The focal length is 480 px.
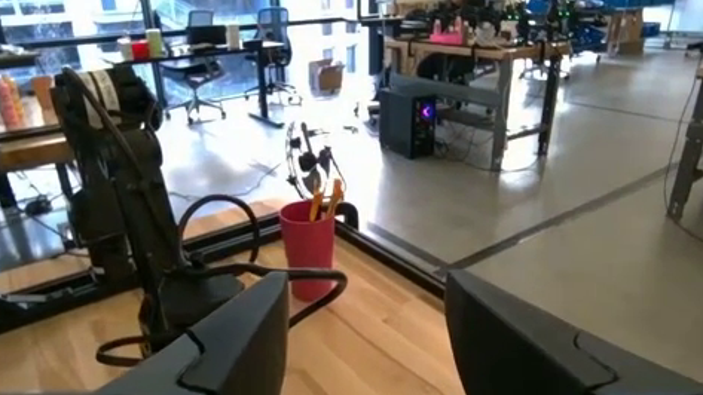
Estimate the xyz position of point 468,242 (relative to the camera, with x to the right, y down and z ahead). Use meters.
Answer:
(0.614, 0.239, 2.562)

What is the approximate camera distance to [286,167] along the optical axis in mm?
3543

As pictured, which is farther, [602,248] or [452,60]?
[452,60]

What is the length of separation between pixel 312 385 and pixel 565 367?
1.691ft

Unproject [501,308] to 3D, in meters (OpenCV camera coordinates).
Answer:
(0.026, 0.019, 0.085)

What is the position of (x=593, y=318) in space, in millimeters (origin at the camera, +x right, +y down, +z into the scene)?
(976, 489, 1967)

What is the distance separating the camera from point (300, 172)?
8.871 ft

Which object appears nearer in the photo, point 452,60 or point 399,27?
point 452,60

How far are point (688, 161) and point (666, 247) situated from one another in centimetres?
53.5

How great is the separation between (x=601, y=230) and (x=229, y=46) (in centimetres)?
334.6

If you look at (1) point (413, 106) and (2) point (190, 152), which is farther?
(2) point (190, 152)

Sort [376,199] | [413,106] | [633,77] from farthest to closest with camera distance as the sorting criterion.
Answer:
[633,77]
[413,106]
[376,199]

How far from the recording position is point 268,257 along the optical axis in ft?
2.631

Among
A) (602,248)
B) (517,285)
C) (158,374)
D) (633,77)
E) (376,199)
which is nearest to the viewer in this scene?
(158,374)

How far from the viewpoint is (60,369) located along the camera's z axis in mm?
564

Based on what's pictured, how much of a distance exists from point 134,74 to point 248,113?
4.665m

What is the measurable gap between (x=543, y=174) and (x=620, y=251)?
1060 mm

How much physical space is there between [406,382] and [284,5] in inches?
196.36

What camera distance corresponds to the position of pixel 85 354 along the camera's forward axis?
1.922 feet

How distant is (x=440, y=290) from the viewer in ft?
2.257

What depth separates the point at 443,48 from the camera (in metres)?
3.484

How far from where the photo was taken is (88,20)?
13.400ft

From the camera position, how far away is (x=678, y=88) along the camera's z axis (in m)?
5.166
